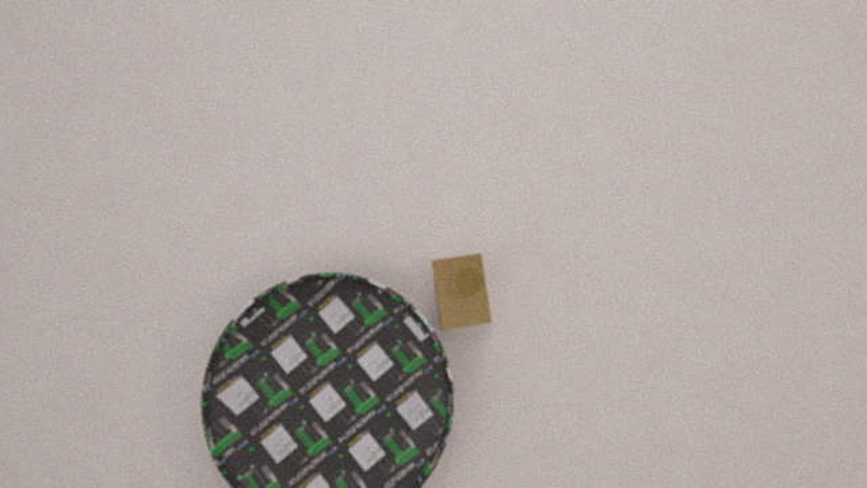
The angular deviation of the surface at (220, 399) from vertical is 51 degrees.
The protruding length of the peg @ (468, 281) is 5.3 cm.
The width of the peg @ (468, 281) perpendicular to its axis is 2.2 cm.
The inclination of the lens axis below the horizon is 84 degrees.
